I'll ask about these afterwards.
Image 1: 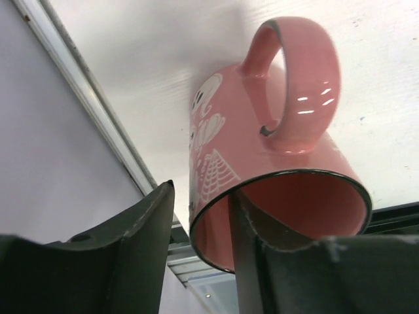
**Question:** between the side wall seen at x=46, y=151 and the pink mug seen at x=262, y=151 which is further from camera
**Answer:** The side wall is the more distant one.

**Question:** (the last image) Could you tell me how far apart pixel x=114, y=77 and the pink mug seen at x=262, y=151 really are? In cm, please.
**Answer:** ~13.5 centimeters

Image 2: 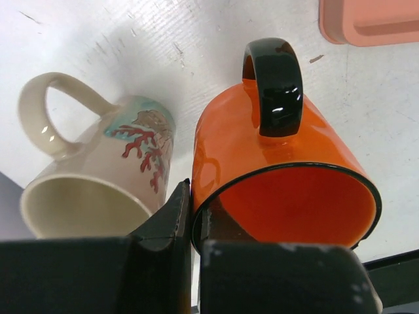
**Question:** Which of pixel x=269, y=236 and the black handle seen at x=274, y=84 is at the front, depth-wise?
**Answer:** The black handle seen at x=274, y=84.

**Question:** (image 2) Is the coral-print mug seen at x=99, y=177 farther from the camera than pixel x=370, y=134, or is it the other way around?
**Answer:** Pixel x=370, y=134 is further.

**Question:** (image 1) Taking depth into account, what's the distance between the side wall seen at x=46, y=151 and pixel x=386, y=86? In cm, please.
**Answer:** They're about 27.0 centimeters apart.

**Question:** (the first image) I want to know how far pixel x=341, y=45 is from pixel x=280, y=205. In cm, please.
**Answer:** 12.2 centimeters

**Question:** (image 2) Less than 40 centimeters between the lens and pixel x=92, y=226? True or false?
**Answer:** true

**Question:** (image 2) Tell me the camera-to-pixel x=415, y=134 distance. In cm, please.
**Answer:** It's 27.2 centimeters away.

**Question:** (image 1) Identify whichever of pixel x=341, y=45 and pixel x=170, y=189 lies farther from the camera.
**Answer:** Pixel x=341, y=45 is the more distant one.

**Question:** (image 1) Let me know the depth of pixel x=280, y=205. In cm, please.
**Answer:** Looks like 15.9 centimeters.

